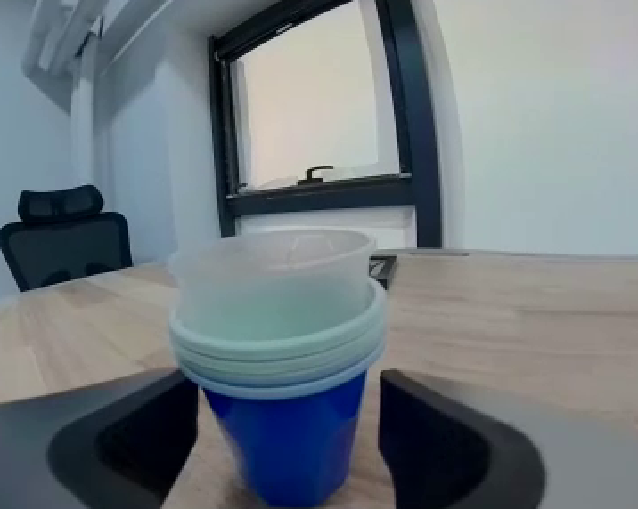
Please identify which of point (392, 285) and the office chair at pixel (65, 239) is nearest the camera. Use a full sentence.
Comparing point (392, 285) with the office chair at pixel (65, 239), the nearer to the camera is point (392, 285).

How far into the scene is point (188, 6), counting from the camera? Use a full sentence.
The image puts point (188, 6) at a depth of 0.793m.

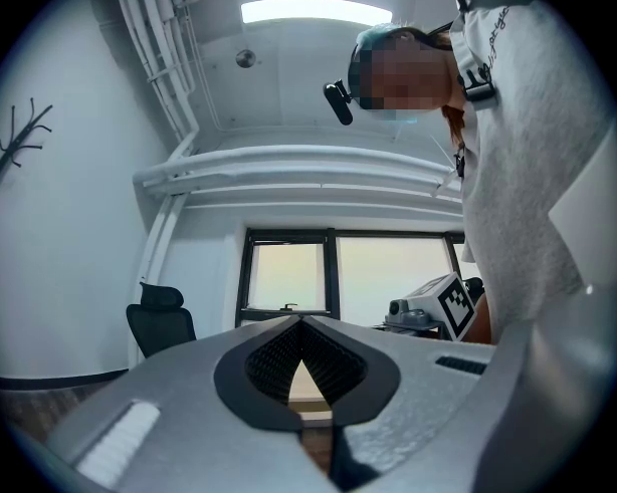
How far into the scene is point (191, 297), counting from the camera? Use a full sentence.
The image puts point (191, 297) at a depth of 1.083m.

